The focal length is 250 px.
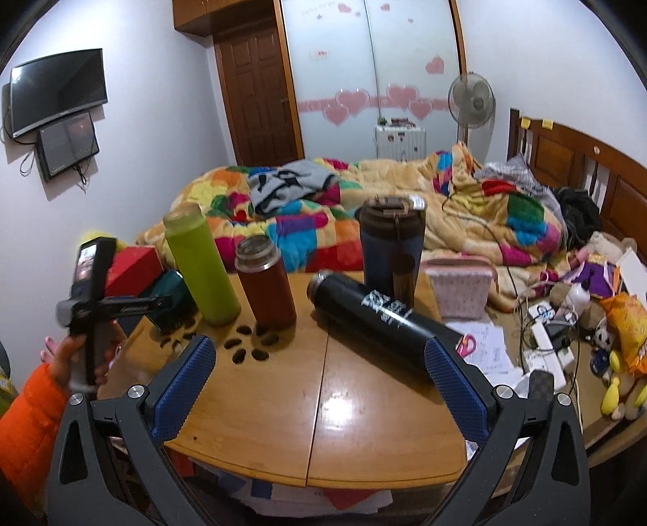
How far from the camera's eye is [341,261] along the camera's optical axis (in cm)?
60.5

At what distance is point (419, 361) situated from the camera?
9.10 inches

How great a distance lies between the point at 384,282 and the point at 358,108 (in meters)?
2.031

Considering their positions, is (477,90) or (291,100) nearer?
(477,90)

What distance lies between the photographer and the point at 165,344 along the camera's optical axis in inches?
13.10

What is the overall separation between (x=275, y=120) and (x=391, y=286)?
2.718 metres

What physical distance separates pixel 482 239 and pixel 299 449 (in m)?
0.692

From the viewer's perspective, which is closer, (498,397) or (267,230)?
(498,397)

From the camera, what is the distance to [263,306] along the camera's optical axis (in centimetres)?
31.7

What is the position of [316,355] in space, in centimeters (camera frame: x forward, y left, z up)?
(30.1, 0.1, -10.9)

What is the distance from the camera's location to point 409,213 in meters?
0.260

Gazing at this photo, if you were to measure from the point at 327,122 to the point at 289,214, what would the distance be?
5.181 feet

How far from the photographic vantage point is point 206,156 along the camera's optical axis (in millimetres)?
2207

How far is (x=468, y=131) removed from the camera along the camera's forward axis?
168.6cm

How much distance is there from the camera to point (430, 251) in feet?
2.030

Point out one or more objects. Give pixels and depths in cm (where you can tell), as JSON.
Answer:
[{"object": "brown flask", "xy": [267, 283], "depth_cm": 29.5}, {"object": "dark tumbler", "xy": [392, 247], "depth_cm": 27.2}, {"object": "cup", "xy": [172, 289]}, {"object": "black flask", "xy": [380, 320], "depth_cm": 26.3}]

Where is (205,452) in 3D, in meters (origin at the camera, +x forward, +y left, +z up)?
(0.197, 0.123, -0.200)
